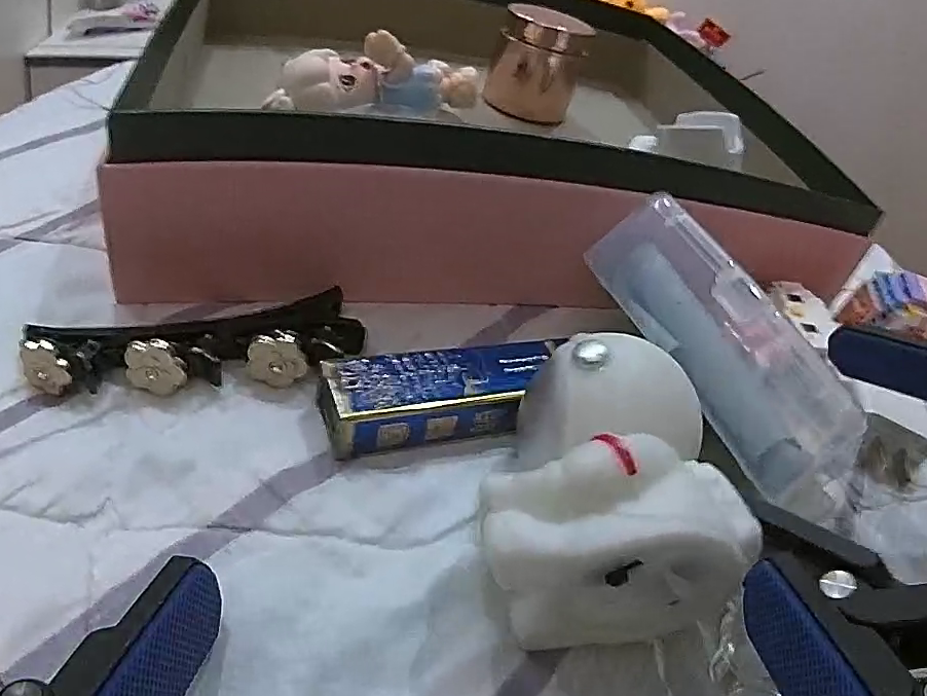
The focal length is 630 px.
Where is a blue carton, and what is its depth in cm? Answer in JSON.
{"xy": [431, 402], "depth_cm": 15.1}
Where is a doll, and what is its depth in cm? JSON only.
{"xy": [359, 78], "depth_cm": 21.2}
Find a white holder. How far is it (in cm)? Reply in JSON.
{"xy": [698, 135], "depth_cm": 20.6}
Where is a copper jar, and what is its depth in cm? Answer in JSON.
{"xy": [539, 63], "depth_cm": 28.1}
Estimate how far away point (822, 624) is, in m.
0.081
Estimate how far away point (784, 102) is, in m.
1.393
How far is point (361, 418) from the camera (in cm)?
14.2
